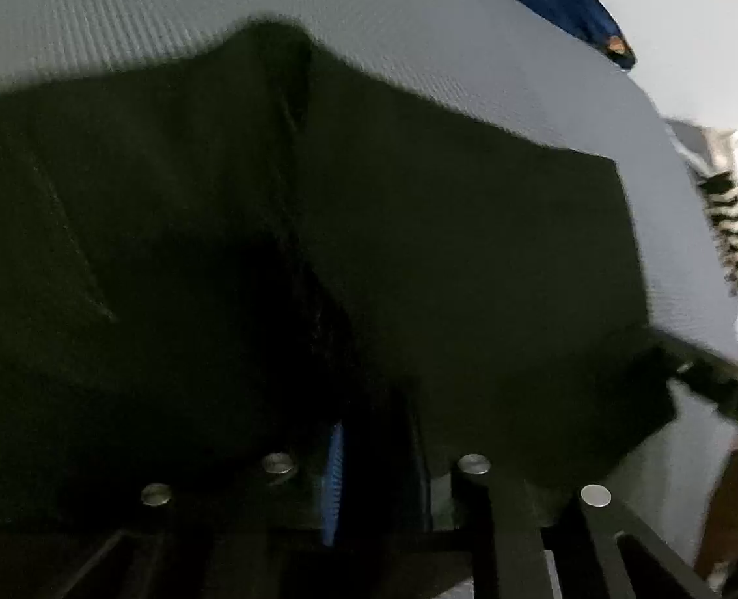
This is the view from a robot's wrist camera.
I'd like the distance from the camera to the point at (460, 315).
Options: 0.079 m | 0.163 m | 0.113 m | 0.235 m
0.163 m
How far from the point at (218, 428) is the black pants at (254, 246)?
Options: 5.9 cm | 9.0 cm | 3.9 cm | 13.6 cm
5.9 cm
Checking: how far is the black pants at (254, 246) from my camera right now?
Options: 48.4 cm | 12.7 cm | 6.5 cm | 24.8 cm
12.7 cm
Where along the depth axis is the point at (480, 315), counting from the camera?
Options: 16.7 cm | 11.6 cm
16.7 cm
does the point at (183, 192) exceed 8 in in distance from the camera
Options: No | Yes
No
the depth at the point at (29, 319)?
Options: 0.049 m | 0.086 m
0.086 m
